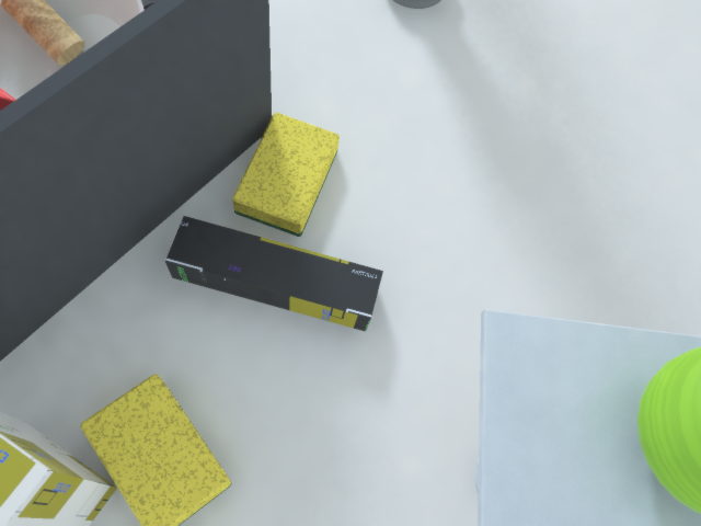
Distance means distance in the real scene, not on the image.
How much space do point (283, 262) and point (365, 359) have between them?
0.362 ft

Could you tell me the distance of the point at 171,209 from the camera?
0.587 metres

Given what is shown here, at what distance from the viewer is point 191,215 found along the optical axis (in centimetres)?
59.5

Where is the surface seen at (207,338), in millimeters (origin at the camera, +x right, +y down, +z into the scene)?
(-122, 64, 553)

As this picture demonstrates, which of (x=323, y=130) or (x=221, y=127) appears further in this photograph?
(x=323, y=130)

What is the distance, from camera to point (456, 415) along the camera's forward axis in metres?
0.548

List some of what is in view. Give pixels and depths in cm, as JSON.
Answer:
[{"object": "box", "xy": [274, 273], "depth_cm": 53.9}, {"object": "sponge", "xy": [156, 455], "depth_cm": 48.4}]

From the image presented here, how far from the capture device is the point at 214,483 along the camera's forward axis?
0.481 meters

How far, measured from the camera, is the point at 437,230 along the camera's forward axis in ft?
2.013

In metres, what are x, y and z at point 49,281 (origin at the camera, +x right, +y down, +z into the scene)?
(-0.235, 0.014, 0.506)

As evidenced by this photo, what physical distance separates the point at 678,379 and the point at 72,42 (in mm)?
466

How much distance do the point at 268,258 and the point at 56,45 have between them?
0.229m

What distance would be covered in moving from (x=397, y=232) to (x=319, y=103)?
0.525 feet

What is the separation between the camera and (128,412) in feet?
1.620

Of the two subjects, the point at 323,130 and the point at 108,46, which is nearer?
the point at 108,46

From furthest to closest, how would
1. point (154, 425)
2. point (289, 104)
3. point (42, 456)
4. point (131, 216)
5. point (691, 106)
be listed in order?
point (691, 106), point (289, 104), point (131, 216), point (154, 425), point (42, 456)

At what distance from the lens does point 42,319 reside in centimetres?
53.6

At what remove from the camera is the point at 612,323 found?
0.595 metres
